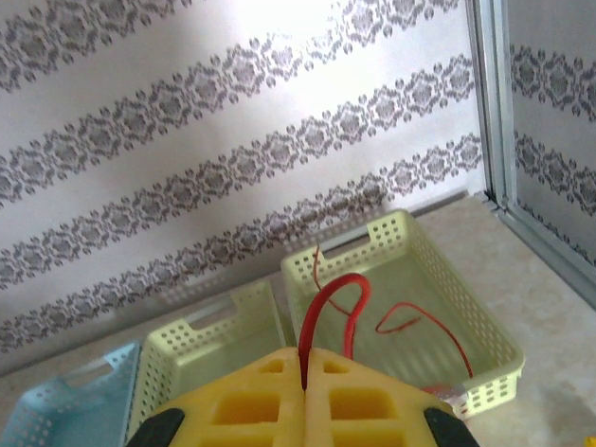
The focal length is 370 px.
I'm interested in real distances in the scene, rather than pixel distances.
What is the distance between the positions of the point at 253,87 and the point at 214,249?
300mm

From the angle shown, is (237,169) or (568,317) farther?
(237,169)

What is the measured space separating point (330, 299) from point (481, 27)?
0.439m

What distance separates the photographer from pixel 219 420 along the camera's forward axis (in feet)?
0.212

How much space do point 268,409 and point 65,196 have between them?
0.648m

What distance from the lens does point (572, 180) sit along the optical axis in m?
0.495

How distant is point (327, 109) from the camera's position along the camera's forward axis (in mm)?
575

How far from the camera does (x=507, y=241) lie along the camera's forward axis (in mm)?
551

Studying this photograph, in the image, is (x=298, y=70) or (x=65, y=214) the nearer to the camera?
(x=298, y=70)

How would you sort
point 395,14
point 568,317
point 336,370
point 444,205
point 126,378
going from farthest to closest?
point 444,205 → point 126,378 → point 395,14 → point 568,317 → point 336,370

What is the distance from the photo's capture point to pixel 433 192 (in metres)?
0.681

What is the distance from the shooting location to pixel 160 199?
0.623 metres

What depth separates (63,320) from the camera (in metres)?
0.737

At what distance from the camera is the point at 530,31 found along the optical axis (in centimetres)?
46.3

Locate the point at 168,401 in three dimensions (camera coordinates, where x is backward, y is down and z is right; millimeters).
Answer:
(-530, 256, -187)

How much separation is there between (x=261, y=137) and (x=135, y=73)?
0.197 meters

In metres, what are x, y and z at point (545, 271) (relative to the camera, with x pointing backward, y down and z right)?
(-0.491, 0.064, 0.330)
